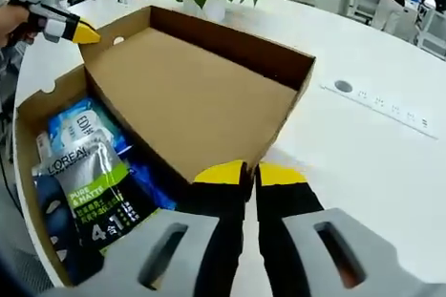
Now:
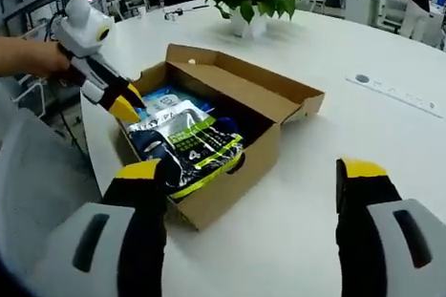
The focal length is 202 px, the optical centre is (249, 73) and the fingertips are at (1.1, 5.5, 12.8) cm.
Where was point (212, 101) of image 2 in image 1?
[128, 135]
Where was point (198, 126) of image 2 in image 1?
[106, 181]
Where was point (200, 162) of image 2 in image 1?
[104, 248]
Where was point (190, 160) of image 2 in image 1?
[94, 243]
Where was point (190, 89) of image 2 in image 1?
[108, 108]
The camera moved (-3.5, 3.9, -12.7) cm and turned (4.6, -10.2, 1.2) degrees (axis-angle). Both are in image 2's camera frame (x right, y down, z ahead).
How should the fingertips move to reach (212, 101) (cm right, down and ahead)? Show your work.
In image 1: (128, 135)
Lens distortion: too large to triangulate
Estimated depth ≈ 32.3 cm
Right of the camera = (x - centre x) * depth / focal length = (212 - 249) * 32.3 / 202 = -5.9 cm
Down from the camera = (y - centre y) * depth / focal length = (101 - 73) * 32.3 / 202 = 4.5 cm
From the fingertips = (right, down, depth) - fingertips = (-5.9, 4.5, 32.3) - (1.1, 5.5, 12.8) = (-7.0, -1.0, 19.5) cm
Between the fingers? no
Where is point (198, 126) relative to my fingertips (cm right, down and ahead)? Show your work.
In image 1: (106, 181)
Lens distortion: too large to triangulate
Estimated depth ≈ 27.2 cm
Right of the camera ≈ -7.1 cm
Down from the camera ≈ 7.5 cm
From the fingertips = (right, down, depth) - fingertips = (-7.1, 7.5, 27.2) - (1.1, 5.5, 12.8) = (-8.2, 2.0, 14.4) cm
Between the fingers? no
